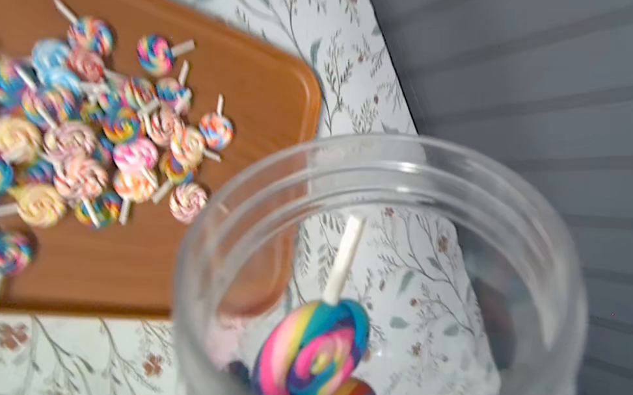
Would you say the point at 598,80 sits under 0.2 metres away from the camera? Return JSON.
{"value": false}
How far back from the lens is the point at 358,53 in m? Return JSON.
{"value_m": 0.446}
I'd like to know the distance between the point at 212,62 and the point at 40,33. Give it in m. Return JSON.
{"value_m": 0.112}
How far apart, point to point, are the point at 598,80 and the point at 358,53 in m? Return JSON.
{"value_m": 0.231}
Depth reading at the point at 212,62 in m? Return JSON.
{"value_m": 0.366}
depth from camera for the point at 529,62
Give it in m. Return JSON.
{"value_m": 0.353}
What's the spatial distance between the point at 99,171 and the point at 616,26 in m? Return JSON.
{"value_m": 0.381}
